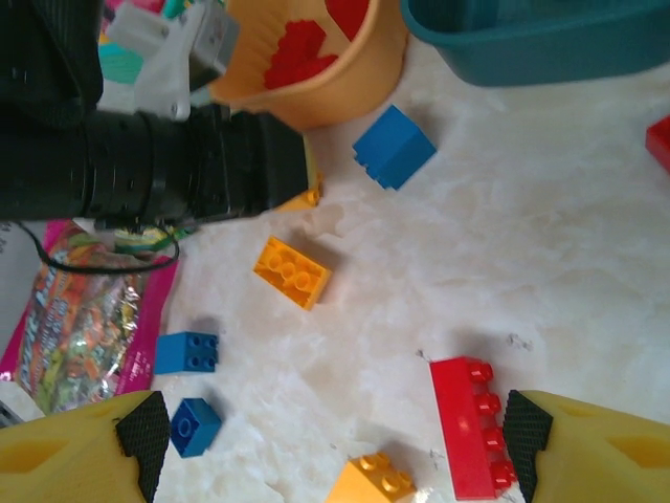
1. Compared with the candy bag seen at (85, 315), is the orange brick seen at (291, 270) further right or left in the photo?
right
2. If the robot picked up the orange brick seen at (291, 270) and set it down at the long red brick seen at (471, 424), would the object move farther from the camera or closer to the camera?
closer
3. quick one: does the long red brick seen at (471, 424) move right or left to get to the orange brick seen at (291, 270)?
left
